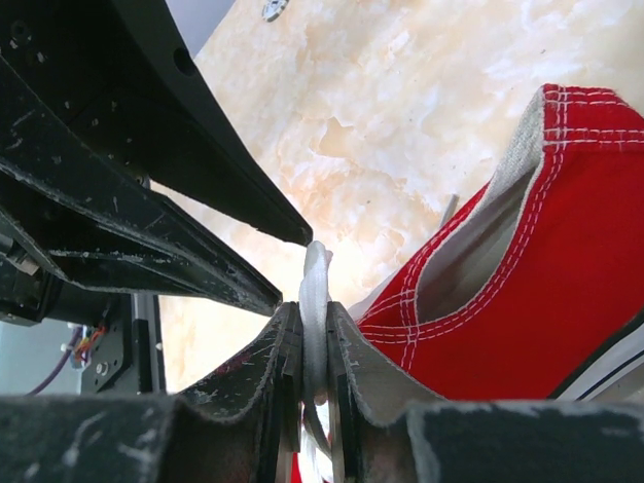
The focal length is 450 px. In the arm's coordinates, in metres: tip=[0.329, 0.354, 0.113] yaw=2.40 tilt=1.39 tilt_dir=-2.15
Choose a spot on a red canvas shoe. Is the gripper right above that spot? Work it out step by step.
Red canvas shoe: pixel (573, 269)
Going straight down, the gripper lands at: (447, 360)
Error right in the picture: about 0.074 m
Error up in the picture: about 0.004 m
Picture right, in the arm's axes = (cos(yaw), sin(yaw)) = (cos(2.40), sin(2.40)) = (-0.737, 0.675)
Picture up, in the arm's axes = (-sin(yaw), cos(yaw)) = (-0.675, -0.737)
Move = error right * picture right + error up * picture up = 0.074 * (-0.737, 0.675) + 0.004 * (-0.675, -0.737) = (-0.057, 0.047) m
New position = tip + move = (0.329, 0.354) + (-0.057, 0.047) = (0.272, 0.401) m
Length of the move = sqrt((-0.057)^2 + 0.047^2) = 0.074 m
Lined up (within 0.02 m)? 0.074 >= 0.02, so no
